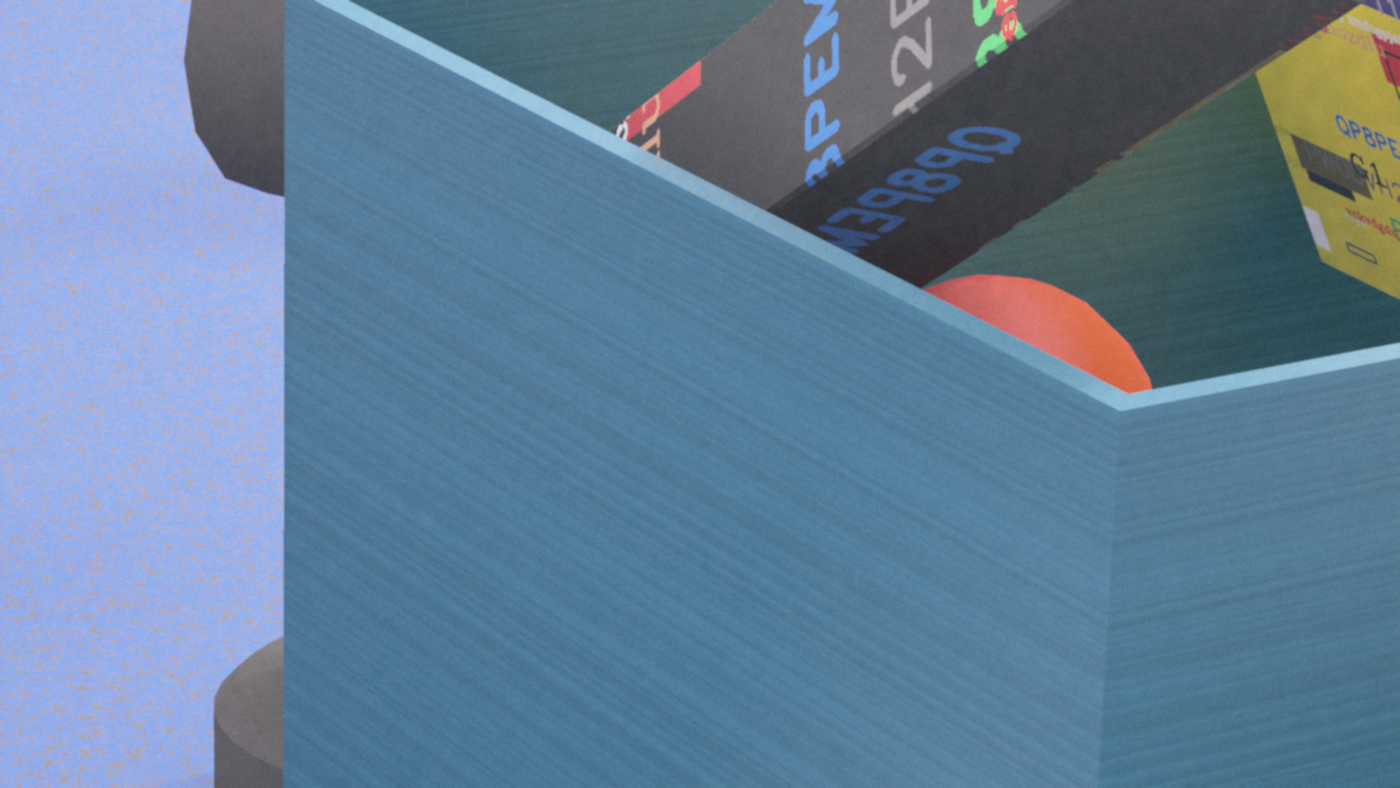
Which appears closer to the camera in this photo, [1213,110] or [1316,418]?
[1316,418]

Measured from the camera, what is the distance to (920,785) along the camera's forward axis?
81.1 centimetres

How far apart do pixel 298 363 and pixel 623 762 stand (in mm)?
125

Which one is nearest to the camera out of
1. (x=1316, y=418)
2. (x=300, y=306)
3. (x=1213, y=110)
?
(x=1316, y=418)

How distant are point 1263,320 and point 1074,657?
342 mm

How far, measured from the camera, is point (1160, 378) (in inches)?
42.91

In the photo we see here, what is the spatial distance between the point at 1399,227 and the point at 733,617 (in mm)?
238

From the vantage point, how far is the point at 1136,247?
42.35 inches

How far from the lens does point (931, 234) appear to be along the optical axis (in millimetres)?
903

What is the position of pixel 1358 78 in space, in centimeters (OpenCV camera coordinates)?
(12.8, -6.1, 101.3)

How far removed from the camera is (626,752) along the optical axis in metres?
0.89

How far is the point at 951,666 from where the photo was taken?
798 millimetres

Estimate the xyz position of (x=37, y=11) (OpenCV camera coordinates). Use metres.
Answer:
(-0.223, -0.129, 1.756)

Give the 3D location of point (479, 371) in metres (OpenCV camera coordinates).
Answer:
(-0.039, -0.004, 0.914)

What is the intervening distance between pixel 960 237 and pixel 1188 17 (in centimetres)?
10.0

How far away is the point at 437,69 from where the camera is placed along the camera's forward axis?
911 mm

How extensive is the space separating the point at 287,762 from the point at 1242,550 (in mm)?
290

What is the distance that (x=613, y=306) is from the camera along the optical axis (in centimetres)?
87.0

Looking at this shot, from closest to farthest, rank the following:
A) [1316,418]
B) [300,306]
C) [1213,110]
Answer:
[1316,418]
[300,306]
[1213,110]

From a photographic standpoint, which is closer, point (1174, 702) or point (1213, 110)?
point (1174, 702)

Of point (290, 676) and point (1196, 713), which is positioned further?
point (290, 676)

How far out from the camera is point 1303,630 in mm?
781

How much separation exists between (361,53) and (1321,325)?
0.27m
